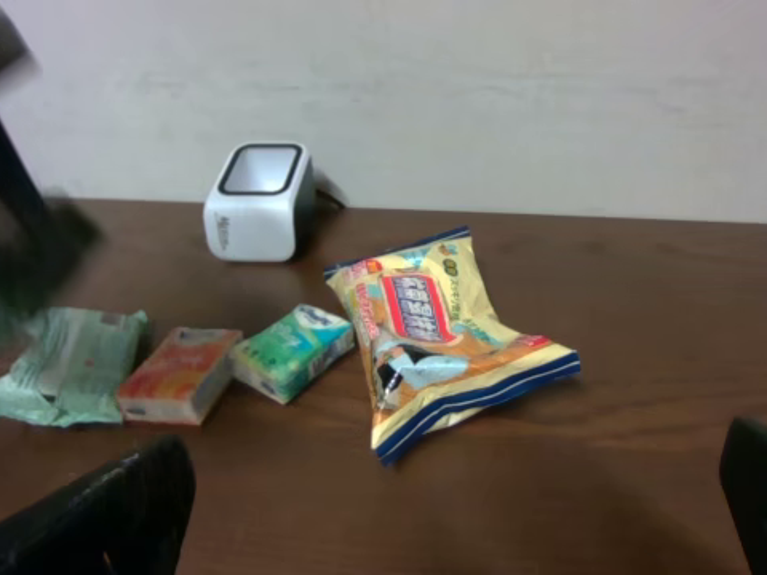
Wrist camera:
Cutting the photo along a vertical line between the small green packet seen at (290, 352) and the teal packet seen at (59, 384), which half, left or right, would the teal packet seen at (59, 384) end up in? Format: JSON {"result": "left"}
When the wrist drifts left in the image from above the small green packet seen at (290, 352), is it going toward or away from the teal packet seen at (59, 384)? Format: JSON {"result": "toward"}
Would the orange box seen at (170, 392) survive a crop that discards the left half of the image? Format: JSON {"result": "no"}
If one sentence says the orange box seen at (170, 392) is not left of centre and another says the orange box seen at (170, 392) is not right of centre, which sentence is correct, the second or the first? Format: JSON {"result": "the second"}
